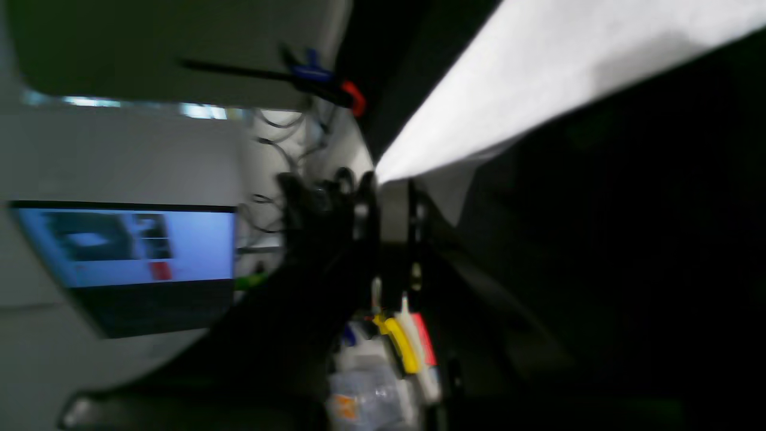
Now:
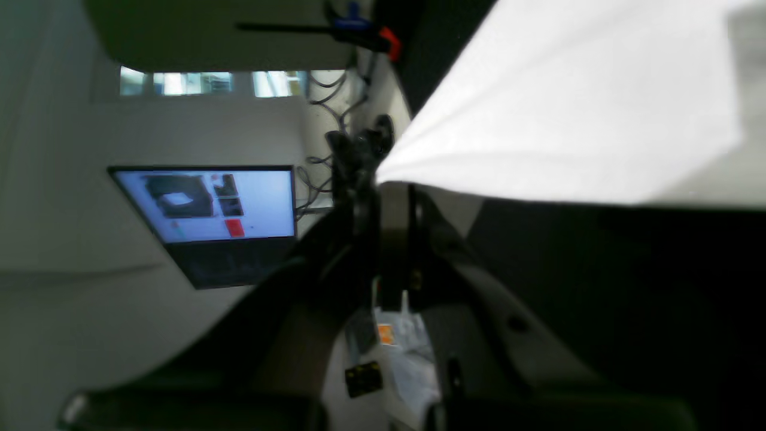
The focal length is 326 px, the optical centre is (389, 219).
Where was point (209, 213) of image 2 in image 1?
[128, 255]
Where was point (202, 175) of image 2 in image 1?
[123, 214]
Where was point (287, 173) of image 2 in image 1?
[228, 215]
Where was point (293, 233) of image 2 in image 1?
[231, 275]
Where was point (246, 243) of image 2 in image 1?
[174, 286]
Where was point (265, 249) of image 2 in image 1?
[195, 292]
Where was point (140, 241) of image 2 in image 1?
[34, 278]
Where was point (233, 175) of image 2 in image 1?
[162, 215]
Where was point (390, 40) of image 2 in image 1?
[353, 95]
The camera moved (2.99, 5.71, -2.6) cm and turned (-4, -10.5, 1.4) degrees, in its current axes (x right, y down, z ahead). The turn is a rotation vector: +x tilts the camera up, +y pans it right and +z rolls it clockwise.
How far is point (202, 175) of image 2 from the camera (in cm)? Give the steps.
In image 1: (123, 214)
Lens distortion: small
Without the rotation = (123, 214) rotated by (4, 10.5, -1.4) degrees = (210, 198)
Parallax in y = 198 - 175 = 23 px
Pixels from centre = 198 - 219 = -21 px
Depth = (focal length × move down - pixels from centre × move ahead) / parallax = (326 × 5.71 - (-21) × (-2.6)) / 23 = (1861.46 - 54.6) / 23 = 1806.86 / 23 = 78.6 cm
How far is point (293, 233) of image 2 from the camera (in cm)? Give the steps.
In image 1: (231, 275)
Lens distortion: small
Without the rotation = (231, 275) rotated by (4, 10.5, -1.4) degrees = (302, 252)
Parallax in y = 252 - 233 = 19 px
Pixels from centre = 252 - 219 = 33 px
Depth = (focal length × move down - pixels from centre × move ahead) / parallax = (326 × 5.71 - 33 × (-2.6)) / 19 = (1861.46 - (-85.8)) / 19 = 1947.26 / 19 = 102.5 cm
